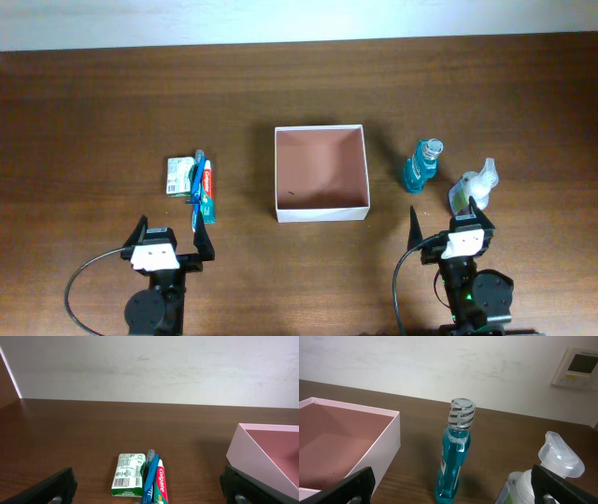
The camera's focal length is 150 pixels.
Pixel (407,452) is at a depth of 34.7 cm.
The range from the camera to pixel (564,369) is 52.1 cm.
The distance from the camera to the blue mouthwash bottle at (455,457) comes out to 19.4 cm.
The thermostat panel at (581,366) has a depth from the camera of 51.2 cm.
The scene depth at pixel (415,404) is 56.9 cm.
The estimated depth of pixel (442,382) from the camera is 59.3 cm.
